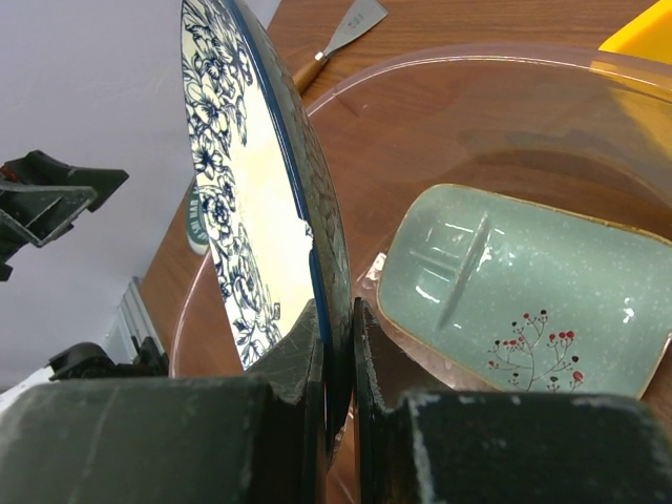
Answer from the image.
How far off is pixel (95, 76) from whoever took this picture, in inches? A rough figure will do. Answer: 27 in
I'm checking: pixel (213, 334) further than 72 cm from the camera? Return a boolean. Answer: false
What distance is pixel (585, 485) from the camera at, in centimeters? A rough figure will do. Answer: 3 cm
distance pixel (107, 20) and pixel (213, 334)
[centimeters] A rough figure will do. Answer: 61 cm
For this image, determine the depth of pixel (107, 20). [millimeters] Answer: 670 mm
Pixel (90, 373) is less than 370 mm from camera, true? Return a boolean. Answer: false
